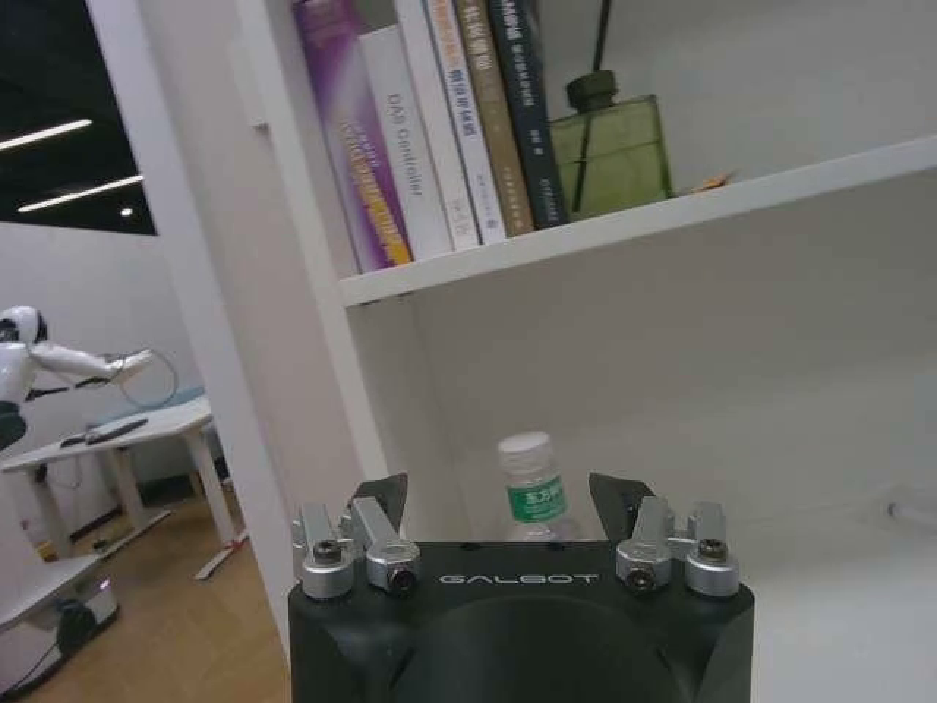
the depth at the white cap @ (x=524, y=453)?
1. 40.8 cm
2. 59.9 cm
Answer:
1
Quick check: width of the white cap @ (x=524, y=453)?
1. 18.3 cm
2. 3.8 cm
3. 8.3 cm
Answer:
2
